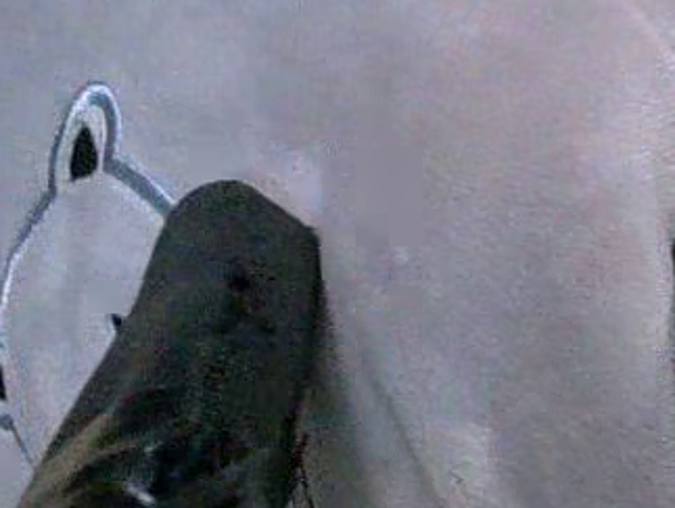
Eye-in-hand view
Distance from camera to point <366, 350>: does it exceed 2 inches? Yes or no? yes
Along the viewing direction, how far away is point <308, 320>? ~3.5 inches
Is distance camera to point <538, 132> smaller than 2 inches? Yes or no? no
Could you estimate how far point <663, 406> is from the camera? ~3.0 inches
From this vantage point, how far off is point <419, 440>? ~3.5 inches
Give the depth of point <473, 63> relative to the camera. ~3.4 inches
